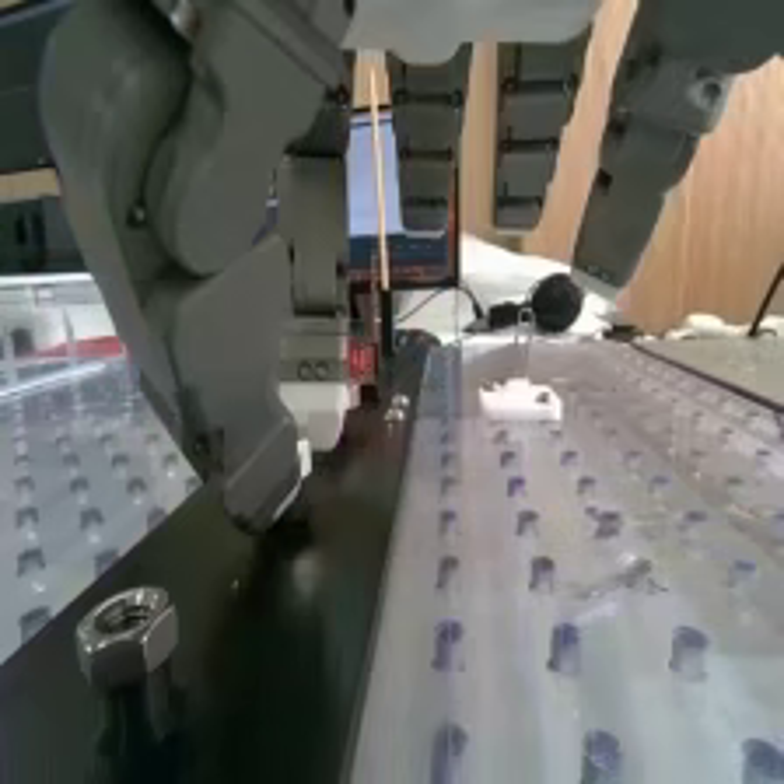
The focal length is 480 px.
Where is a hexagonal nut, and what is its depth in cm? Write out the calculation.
Position in the image: (127, 635)
Endpoints: (108, 599), (145, 674)
Size in the image = √((145 - 108)² + (674 - 599)²) = 84 px
True size ≈ 1.3 cm
Depth = focal length · true size / size in the image = 480 · 1.3 / 84 = 7.4 cm
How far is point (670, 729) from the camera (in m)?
0.08
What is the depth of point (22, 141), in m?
1.31
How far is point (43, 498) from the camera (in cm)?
18.1
